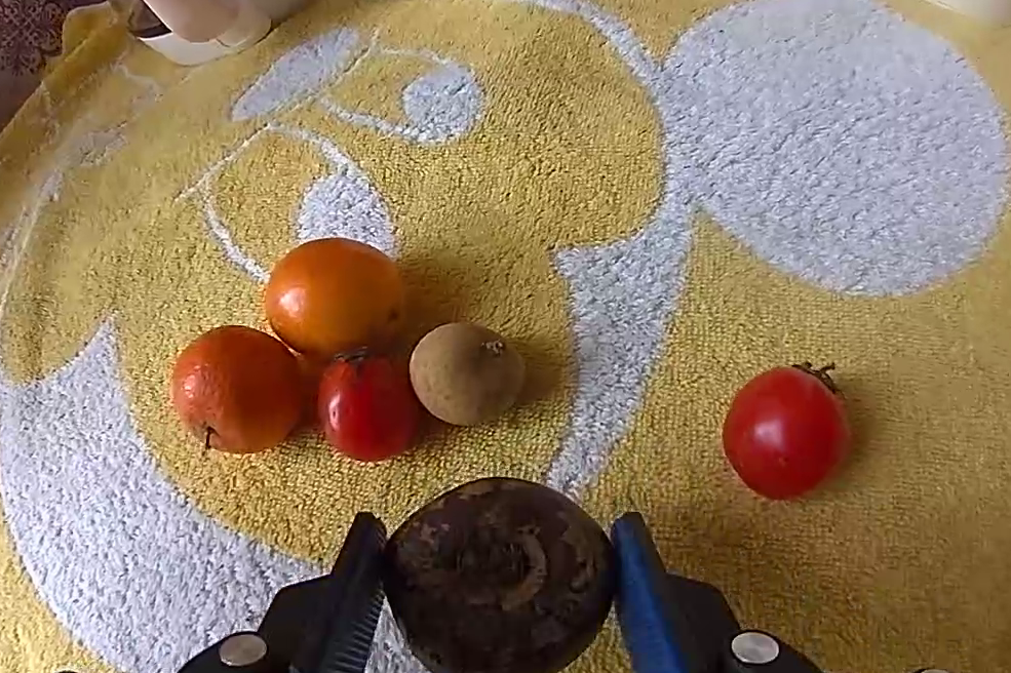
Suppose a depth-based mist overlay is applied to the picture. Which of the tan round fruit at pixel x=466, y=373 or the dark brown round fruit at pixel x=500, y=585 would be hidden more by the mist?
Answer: the tan round fruit
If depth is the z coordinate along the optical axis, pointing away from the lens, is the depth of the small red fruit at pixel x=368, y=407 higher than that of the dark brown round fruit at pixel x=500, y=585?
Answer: yes
